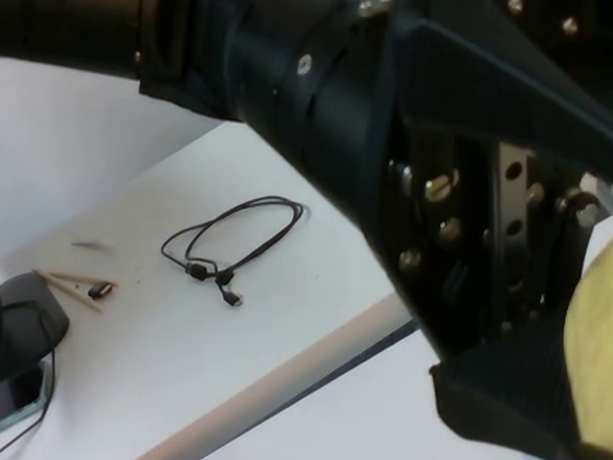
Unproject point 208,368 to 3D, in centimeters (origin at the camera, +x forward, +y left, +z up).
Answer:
(70.3, 8.2, -11.5)

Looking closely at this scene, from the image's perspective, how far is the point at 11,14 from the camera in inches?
11.21

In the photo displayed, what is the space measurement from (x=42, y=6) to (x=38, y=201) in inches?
45.86

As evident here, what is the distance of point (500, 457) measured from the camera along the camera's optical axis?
0.485 m

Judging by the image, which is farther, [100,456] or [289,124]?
[100,456]

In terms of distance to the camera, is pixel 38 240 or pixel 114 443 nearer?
pixel 114 443

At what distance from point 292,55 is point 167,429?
1.630 ft

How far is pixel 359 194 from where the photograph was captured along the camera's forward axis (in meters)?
0.196

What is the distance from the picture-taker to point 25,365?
820mm

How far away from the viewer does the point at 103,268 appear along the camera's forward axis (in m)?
0.962

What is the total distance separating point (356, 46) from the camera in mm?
204

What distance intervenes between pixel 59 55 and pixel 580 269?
18.7 cm

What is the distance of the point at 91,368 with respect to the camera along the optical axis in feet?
2.582

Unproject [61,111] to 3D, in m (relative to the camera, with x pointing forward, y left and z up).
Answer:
(1.306, 0.373, 0.180)

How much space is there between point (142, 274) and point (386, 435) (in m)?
0.437

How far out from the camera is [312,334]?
0.679 meters

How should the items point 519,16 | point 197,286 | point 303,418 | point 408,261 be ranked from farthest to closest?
point 197,286
point 303,418
point 408,261
point 519,16

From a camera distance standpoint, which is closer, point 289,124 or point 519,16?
point 519,16

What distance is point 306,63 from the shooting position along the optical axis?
20.8 centimetres

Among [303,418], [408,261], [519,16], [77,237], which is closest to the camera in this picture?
[519,16]

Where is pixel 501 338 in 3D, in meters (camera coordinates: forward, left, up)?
(0.199, -0.046, -0.025)

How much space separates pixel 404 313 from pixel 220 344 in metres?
0.161

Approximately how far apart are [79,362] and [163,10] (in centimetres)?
58.9
